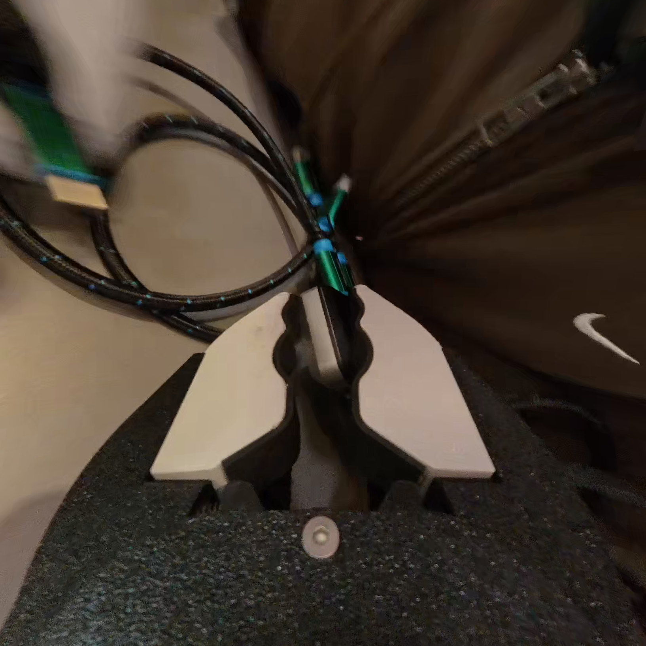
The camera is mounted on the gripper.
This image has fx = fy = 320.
Operator: Could you estimate how far the blue collar at pixel x=324, y=245 is from the camera? Round it. Spell it out.
Robot: sixteen centimetres
Operator: what depth is the flat grey-and-black block at pixel x=319, y=335 at
Round it. Spell it out.
Robot: twelve centimetres
Operator: I need the depth offset of the surface at x=603, y=2 relative to the surface at x=227, y=612, please. Round it. Spell it out.
Robot: five centimetres
Operator: Tell me whether the surface at x=225, y=80 is closer to the camera than the zipper at pixel x=518, y=125.
Robot: no
Operator: the surface at x=431, y=226 further from lens than the surface at x=624, y=92
Robot: yes
